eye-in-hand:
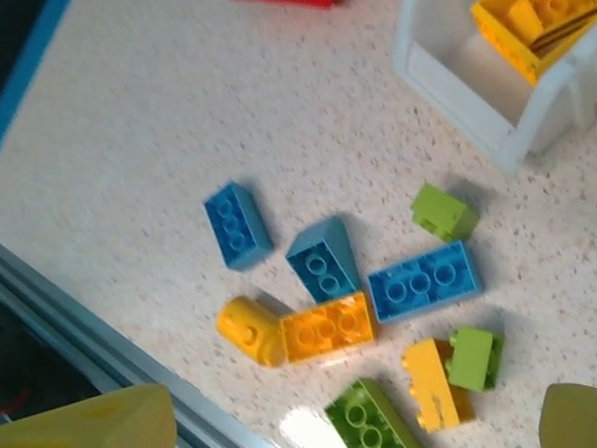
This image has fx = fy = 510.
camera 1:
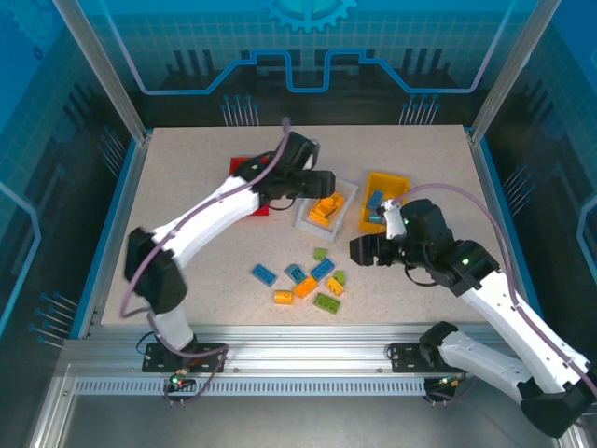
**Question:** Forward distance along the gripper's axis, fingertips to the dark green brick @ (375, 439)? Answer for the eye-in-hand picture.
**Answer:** 145 mm.

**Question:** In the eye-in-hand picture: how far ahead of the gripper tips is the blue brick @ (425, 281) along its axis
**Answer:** 198 mm.

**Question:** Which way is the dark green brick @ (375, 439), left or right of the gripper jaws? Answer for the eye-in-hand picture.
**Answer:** Right.

